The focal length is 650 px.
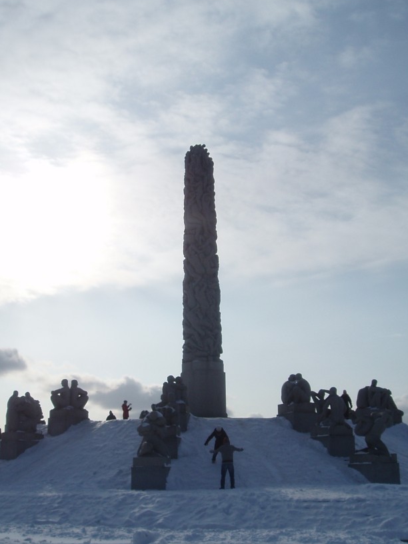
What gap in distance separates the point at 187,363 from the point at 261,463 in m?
7.44

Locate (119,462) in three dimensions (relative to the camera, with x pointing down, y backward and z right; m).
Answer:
(4.93, -16.83, -2.20)

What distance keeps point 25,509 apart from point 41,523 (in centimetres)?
133

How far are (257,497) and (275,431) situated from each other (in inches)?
299

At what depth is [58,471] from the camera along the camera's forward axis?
17.0 meters

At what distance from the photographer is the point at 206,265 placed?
970 inches

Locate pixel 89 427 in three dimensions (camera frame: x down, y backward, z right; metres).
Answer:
(4.94, -20.71, -3.66)

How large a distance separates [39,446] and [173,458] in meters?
5.25

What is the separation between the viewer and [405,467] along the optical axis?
17.4 meters

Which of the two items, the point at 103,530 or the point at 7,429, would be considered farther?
the point at 7,429

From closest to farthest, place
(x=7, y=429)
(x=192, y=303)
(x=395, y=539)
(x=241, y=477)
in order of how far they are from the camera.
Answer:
(x=395, y=539) → (x=241, y=477) → (x=7, y=429) → (x=192, y=303)

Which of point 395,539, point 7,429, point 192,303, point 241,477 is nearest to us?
point 395,539

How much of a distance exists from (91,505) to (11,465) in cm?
719

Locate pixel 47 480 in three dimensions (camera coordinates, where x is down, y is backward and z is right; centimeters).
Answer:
(524, -1630, -394)

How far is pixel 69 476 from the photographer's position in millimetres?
16301

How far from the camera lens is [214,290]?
2452 centimetres

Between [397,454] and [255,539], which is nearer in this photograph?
[255,539]

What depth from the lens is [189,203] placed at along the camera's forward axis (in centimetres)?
2553

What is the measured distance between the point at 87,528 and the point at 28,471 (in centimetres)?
801

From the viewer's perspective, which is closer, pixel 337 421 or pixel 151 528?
pixel 151 528

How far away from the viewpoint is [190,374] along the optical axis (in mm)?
23459

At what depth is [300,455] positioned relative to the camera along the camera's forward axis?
17558 millimetres

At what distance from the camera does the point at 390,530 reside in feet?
30.4
